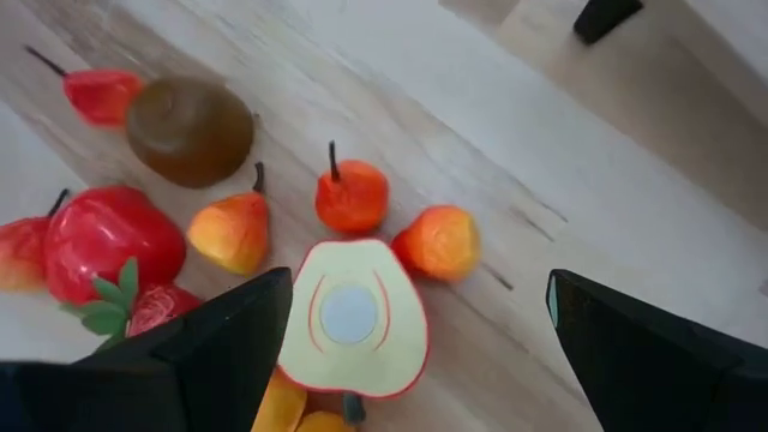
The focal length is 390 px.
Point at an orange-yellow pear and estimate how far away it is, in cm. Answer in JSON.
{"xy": [231, 234], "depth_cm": 15.1}
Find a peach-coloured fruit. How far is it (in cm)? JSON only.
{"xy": [441, 241], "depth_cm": 13.9}
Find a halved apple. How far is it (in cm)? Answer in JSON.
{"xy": [351, 317], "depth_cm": 13.9}
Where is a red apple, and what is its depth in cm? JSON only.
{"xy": [106, 234], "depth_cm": 16.1}
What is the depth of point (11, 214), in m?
0.191
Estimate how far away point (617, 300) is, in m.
0.083
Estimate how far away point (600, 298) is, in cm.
8.4
